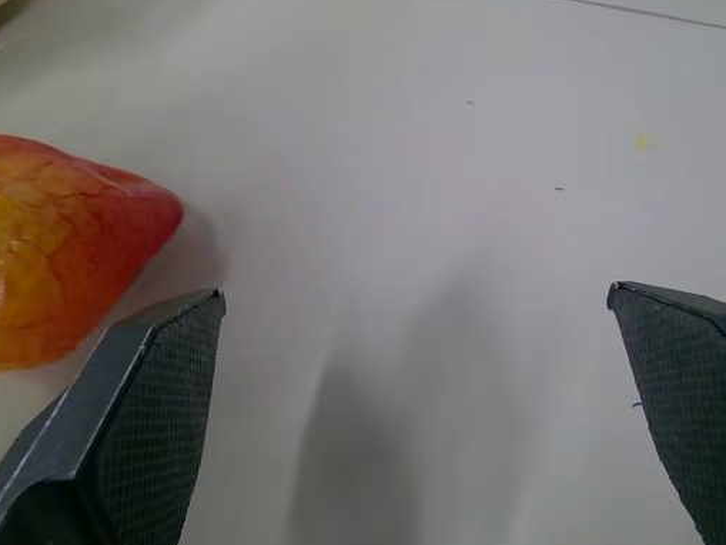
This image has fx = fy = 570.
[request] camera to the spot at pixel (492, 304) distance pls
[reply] roughly 0.145 m
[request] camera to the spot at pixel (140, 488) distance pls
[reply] roughly 0.065 m
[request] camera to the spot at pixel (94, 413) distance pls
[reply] roughly 0.060 m
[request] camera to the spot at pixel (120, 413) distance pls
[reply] roughly 0.061 m
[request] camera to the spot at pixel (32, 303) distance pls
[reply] roughly 0.117 m
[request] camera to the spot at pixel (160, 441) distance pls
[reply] roughly 0.071 m
